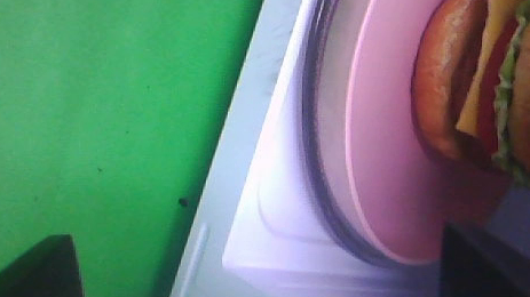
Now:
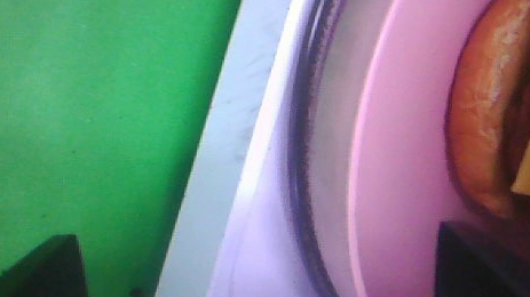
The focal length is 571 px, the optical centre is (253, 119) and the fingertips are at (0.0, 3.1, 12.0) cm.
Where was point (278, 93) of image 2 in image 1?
[295, 49]
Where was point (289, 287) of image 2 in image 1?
[299, 200]
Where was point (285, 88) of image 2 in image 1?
[301, 46]
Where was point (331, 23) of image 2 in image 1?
[333, 1]
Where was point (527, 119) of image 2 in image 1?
[467, 78]
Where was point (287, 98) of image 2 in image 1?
[302, 53]
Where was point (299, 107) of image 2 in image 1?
[310, 59]
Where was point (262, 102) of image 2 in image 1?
[285, 55]
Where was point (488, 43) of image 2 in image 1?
[441, 25]
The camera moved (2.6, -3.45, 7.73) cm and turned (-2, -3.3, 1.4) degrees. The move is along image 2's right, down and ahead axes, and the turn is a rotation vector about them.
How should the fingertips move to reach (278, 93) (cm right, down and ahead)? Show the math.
Same point in image 1: (295, 49)
Lens distortion: small
Without the rotation = (295, 49) rotated by (2, 3.3, -1.4) degrees = (327, 27)
Shift in y = 27 - 93 = -66 px
Pixels from centre = 27 - 119 = -92 px
Depth = (focal length × move down - pixels from centre × move ahead) / shift = (571 × (-3.45) - (-92) × 7.73) / (-66) = (-1969.95 - (-711.16)) / (-66) = -1258.79 / (-66) = 19.1 cm
Right of the camera = (x - centre x) × depth / focal length = (278 - 253) × 19.1 / 571 = 0.8 cm
Down from the camera = (y - centre y) × depth / focal length = (93 - 119) × 19.1 / 571 = -0.9 cm
From the fingertips = (right, down, depth) - fingertips = (0.8, -0.9, 19.1) - (0.0, 3.1, 12.0) = (0.8, -4.0, 7.1) cm
Between the fingers? no
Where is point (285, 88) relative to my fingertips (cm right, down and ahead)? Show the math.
Same point in image 1: (301, 46)
Lens distortion: small
Without the rotation = (301, 46) rotated by (2, 3.3, -1.4) degrees = (333, 24)
Shift in y = 24 - 88 = -64 px
Pixels from centre = 24 - 119 = -95 px
Depth = (focal length × move down - pixels from centre × move ahead) / shift = (571 × (-3.45) - (-95) × 7.73) / (-64) = (-1969.95 - (-734.35)) / (-64) = -1235.6 / (-64) = 19.3 cm
Right of the camera = (x - centre x) × depth / focal length = (285 - 253) × 19.3 / 571 = 1.1 cm
Down from the camera = (y - centre y) × depth / focal length = (88 - 119) × 19.3 / 571 = -1.0 cm
From the fingertips = (right, down, depth) - fingertips = (1.1, -1.0, 19.3) - (0.0, 3.1, 12.0) = (1.1, -4.1, 7.3) cm
Between the fingers? no
